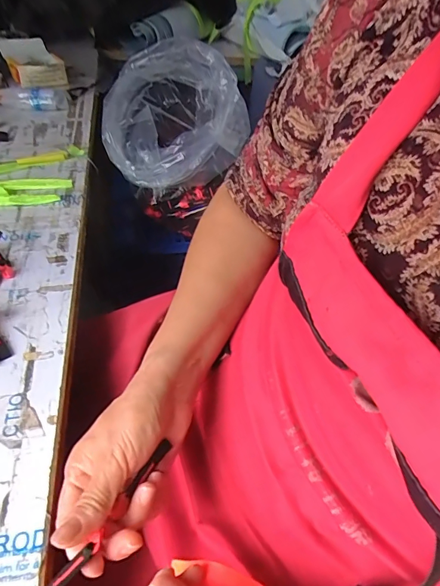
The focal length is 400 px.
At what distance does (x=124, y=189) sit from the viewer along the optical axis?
0.88 metres

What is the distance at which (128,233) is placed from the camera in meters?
0.78

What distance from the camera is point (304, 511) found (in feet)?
0.89

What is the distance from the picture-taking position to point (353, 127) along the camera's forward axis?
21.4cm

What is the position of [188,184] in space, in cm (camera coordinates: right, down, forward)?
(-5.7, -19.9, 72.4)

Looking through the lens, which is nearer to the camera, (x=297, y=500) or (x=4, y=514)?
(x=297, y=500)

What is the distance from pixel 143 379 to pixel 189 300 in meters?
0.09

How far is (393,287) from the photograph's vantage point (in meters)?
0.21

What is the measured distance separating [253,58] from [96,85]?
19.57 inches

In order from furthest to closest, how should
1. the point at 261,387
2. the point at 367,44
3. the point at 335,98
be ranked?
the point at 261,387 > the point at 335,98 > the point at 367,44

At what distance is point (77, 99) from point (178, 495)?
2.641ft

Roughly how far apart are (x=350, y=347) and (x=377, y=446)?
0.09m

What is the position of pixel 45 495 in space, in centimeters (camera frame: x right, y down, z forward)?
(-14.1, 16.5, 32.1)

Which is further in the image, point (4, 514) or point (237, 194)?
point (237, 194)

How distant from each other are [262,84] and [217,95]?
581mm

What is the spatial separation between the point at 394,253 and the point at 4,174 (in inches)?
23.97

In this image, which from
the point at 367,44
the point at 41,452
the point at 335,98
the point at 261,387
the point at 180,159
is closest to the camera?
the point at 367,44

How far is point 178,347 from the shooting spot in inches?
12.74

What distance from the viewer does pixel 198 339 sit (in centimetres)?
33.8

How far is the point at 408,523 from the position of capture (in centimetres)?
23.7

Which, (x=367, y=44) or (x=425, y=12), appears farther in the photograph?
(x=367, y=44)

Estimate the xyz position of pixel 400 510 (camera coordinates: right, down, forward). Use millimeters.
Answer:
(109, 132, 240)

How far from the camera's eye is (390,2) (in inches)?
7.84
